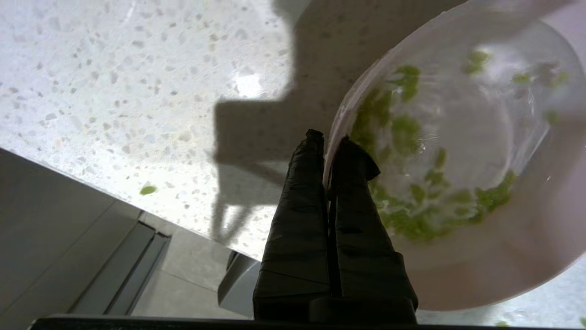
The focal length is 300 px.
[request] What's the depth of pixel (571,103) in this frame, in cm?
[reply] approximately 13.0 centimetres
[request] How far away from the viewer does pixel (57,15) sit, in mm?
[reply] approximately 116 millimetres
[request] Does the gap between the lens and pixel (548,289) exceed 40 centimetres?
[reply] no
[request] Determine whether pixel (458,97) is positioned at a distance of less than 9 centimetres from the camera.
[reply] no
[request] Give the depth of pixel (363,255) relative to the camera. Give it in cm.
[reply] approximately 7.9 centimetres
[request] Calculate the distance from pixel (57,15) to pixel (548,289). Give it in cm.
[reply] approximately 30.5 centimetres
